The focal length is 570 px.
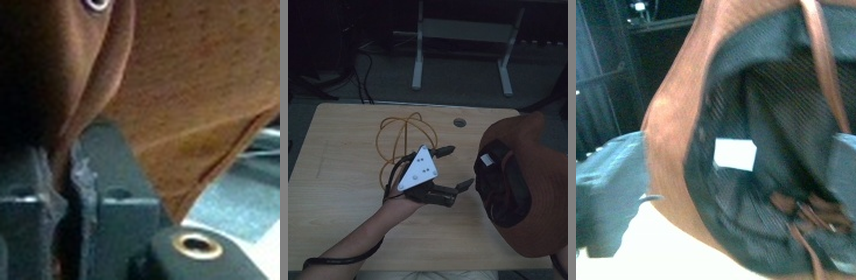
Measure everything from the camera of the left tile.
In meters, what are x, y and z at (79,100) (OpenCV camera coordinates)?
(-0.011, -0.007, 0.105)

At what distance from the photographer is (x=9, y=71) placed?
0.09 meters

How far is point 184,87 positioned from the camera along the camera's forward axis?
0.520ft

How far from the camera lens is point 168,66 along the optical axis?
0.15 metres

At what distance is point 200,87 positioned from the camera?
161 millimetres

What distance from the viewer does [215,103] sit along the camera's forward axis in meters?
0.17

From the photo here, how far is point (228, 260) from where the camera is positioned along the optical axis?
0.08 metres

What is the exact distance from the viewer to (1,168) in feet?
0.29

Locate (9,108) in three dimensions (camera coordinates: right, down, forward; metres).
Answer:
(-0.022, -0.005, 0.096)

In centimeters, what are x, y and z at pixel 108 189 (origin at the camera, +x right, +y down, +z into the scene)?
(-0.5, 0.7, 8.7)

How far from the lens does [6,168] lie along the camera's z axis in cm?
8.8

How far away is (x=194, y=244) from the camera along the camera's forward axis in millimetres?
80
